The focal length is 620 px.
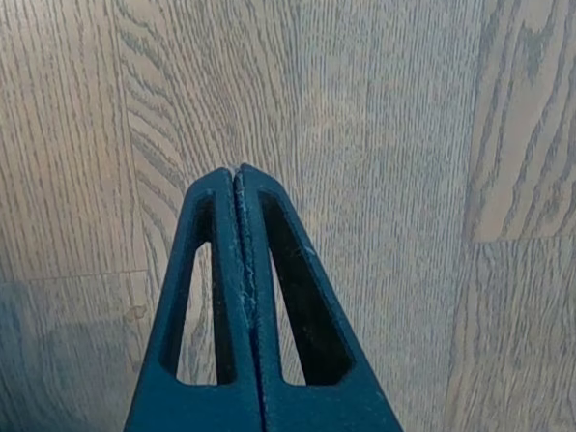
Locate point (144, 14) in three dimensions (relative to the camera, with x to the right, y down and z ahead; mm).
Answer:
(-99, -138, 415)

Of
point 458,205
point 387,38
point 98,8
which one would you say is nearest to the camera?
point 98,8

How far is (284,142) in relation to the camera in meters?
0.465

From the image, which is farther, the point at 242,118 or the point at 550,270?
the point at 550,270

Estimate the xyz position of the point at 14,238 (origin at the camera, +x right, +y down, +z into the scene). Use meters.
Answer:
(-0.216, 0.018, 0.466)

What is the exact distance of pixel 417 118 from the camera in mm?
471

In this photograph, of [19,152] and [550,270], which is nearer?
[19,152]

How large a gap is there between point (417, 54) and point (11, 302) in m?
0.368

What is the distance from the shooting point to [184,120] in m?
0.448

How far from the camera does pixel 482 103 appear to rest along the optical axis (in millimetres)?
474

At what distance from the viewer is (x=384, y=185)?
48.7cm

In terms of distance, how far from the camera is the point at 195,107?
445 millimetres

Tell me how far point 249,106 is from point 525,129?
20.2 cm

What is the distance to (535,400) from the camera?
59.1cm

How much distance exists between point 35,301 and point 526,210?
396mm

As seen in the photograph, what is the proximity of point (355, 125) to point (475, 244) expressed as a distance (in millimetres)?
141

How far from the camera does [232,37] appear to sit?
0.430m

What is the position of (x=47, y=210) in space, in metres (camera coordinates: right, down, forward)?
(-0.187, -0.004, 0.461)

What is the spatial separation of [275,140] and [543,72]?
0.633 ft

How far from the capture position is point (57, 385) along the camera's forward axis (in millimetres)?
525

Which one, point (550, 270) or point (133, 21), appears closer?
point (133, 21)

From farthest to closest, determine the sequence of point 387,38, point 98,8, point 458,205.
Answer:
point 458,205 → point 387,38 → point 98,8

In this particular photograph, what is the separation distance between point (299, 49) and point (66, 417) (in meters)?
0.377
